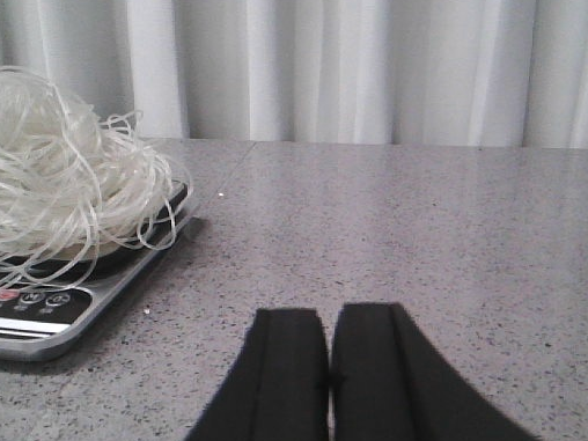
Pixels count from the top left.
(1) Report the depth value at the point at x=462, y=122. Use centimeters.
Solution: roughly 71.1 centimeters
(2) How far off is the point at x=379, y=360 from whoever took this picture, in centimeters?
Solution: roughly 9.0 centimeters
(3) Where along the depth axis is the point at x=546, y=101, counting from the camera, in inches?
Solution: roughly 27.3 inches
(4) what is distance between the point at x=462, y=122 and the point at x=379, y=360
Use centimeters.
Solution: roughly 66.9 centimeters
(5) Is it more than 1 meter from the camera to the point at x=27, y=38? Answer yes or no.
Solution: no
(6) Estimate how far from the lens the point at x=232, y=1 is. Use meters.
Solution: roughly 0.696 meters
